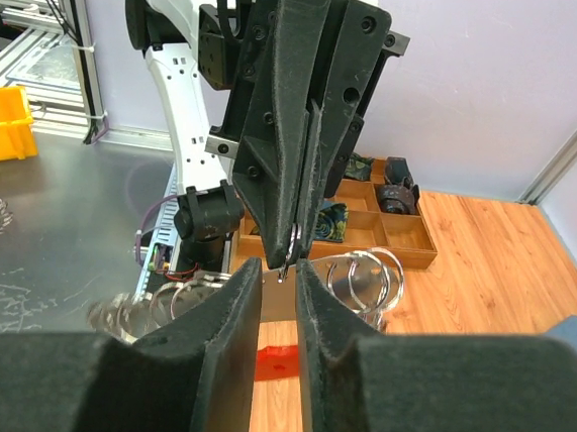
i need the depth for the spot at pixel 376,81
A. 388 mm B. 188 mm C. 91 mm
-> B
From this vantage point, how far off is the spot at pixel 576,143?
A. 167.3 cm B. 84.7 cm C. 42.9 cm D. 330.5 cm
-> B
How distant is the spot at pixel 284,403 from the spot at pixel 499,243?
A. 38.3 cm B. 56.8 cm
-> B
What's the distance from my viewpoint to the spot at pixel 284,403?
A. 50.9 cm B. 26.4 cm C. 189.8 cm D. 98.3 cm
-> A
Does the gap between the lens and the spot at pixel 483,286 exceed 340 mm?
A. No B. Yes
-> B
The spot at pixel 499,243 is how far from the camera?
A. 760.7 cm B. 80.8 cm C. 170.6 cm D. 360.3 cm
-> B
